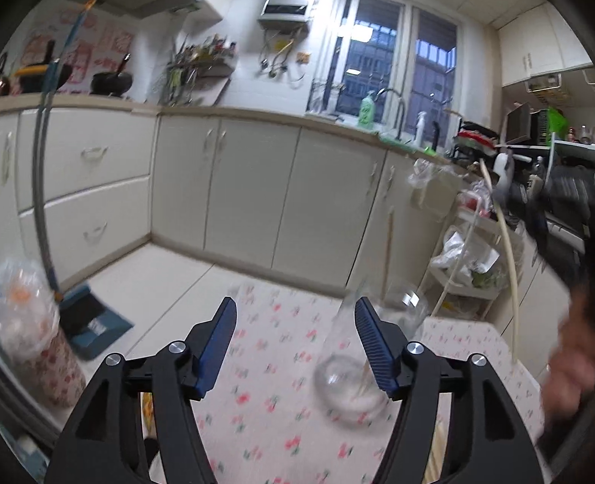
viewer distance to the spot at pixel (x=361, y=216): 100.5 centimetres
depth reading for the spot at pixel (x=474, y=288): 76.0 centimetres
the spot at pixel (x=482, y=184) z-depth: 75.2 centimetres
